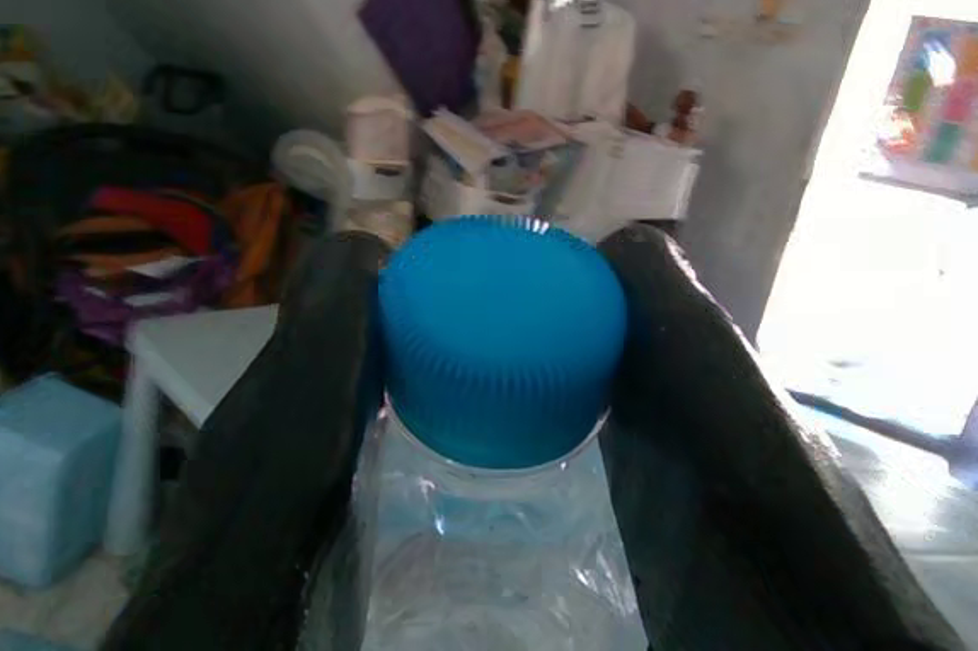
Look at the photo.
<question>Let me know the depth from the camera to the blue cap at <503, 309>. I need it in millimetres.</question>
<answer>Approx. 74 millimetres</answer>
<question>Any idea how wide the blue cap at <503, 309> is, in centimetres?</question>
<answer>Approx. 2.6 centimetres</answer>
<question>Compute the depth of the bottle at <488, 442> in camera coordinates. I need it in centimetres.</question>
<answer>Approx. 7.4 centimetres</answer>
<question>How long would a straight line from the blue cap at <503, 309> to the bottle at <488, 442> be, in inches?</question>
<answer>Approx. 0.6 inches</answer>
